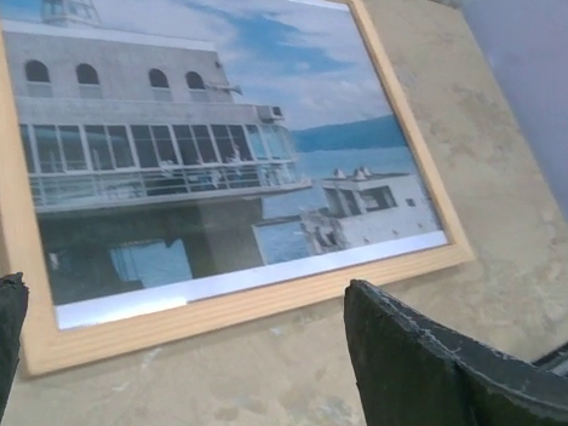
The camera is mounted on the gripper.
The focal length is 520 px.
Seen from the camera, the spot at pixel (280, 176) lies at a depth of 45 cm.
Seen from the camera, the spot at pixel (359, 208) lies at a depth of 49 cm.
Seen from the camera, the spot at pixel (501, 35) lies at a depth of 85 cm.
